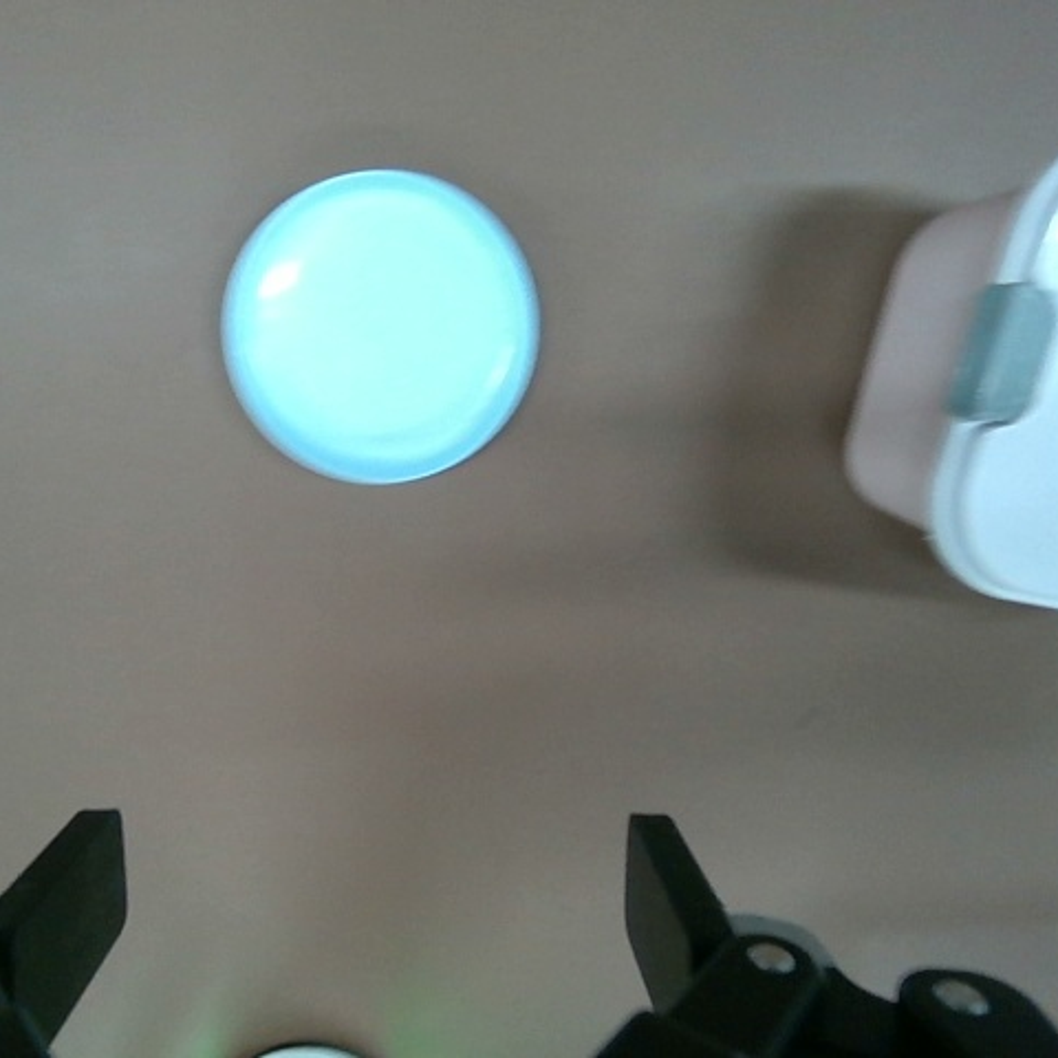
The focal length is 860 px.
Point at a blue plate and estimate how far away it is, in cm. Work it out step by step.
Location: (380, 320)
Edges: (223, 326), (538, 326)
Span in the image = 538 − 223 = 315 px
Actual span ≈ 19.3 cm
Depth = focal length × actual span / span in the image = 860 × 19.3 / 315 = 52.7 cm
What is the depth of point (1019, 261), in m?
0.401
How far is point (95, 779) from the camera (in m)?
0.600
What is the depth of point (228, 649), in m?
0.582
